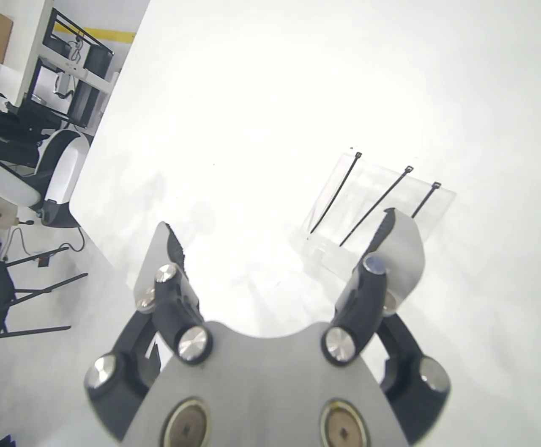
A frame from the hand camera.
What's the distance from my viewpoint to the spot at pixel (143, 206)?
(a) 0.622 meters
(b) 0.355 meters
b
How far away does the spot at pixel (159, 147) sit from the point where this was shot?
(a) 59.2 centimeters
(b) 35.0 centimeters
b
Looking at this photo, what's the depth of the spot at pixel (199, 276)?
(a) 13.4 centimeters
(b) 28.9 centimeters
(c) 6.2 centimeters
b
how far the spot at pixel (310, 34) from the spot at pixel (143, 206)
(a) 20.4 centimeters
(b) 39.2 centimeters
b
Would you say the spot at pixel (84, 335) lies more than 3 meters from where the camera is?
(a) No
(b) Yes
a
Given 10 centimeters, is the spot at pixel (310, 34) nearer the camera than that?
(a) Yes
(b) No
b
